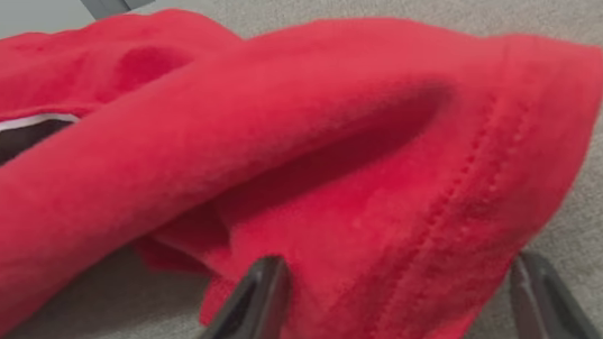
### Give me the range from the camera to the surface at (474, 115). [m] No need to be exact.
0.09 metres

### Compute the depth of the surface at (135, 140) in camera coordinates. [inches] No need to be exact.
5 inches

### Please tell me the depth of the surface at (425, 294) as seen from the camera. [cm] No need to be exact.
10 centimetres

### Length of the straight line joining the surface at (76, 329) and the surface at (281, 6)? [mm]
173 millimetres

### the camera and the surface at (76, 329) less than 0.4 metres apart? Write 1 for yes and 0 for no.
1

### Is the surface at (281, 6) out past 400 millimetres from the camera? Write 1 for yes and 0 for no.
0

